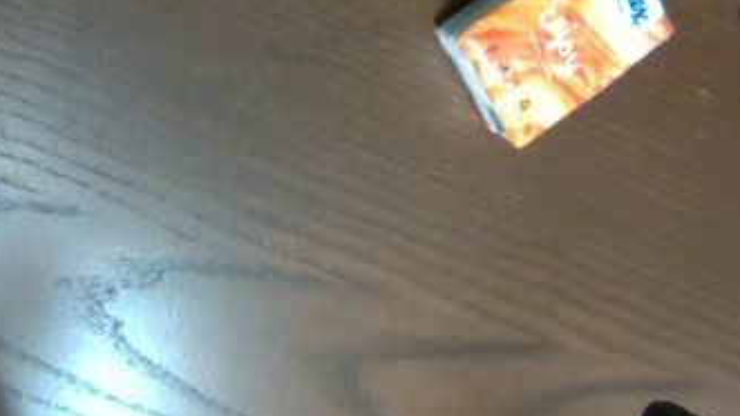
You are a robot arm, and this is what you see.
pixel (211,392) distance from lens - 12.3 in
closer: pixel (484,414) or pixel (23,30) - Pixel (23,30)
pixel (732,374) depth (from camera) - 15.2 in
closer to camera (pixel (638,126) vs pixel (86,267)) - Pixel (86,267)
pixel (718,358) depth (from camera) - 15.0 in
